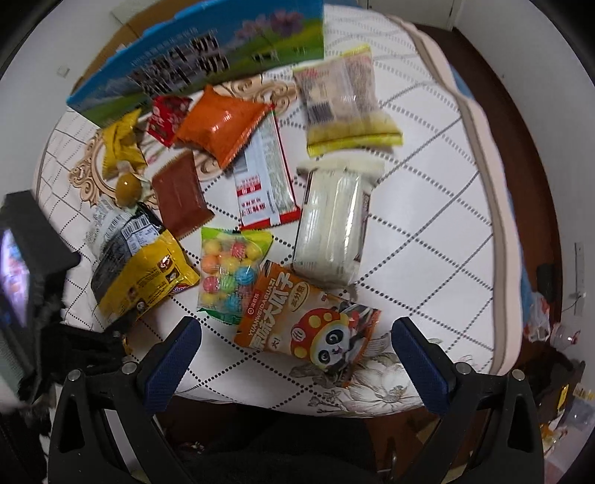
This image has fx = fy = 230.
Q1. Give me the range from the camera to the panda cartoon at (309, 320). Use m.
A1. Approximately 0.16 metres.

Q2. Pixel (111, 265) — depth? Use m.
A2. It's about 0.19 metres away.

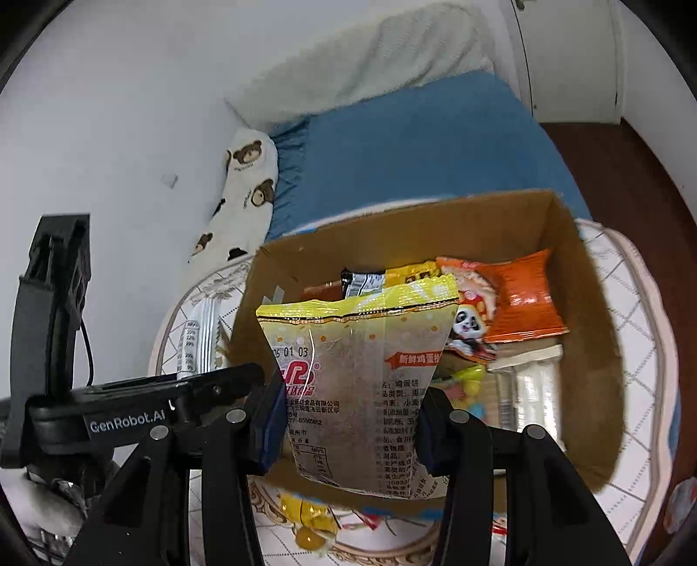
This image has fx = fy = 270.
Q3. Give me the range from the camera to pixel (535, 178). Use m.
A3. Approximately 0.60 metres.

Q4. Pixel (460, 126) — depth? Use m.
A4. It's about 0.79 metres away.

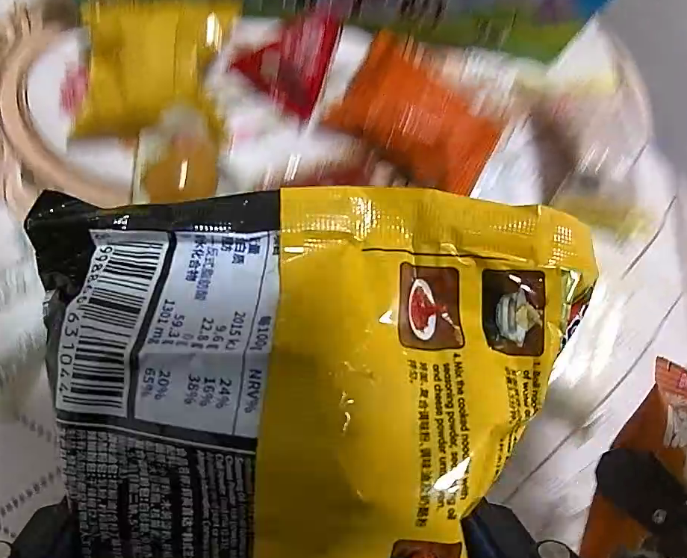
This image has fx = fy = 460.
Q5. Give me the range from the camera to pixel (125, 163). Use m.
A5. Approximately 0.18 metres.

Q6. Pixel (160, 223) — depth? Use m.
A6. It's about 0.09 metres away.

